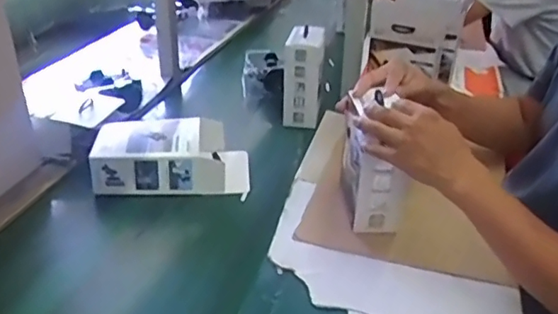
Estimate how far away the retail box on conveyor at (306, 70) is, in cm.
114.7
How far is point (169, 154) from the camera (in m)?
0.915
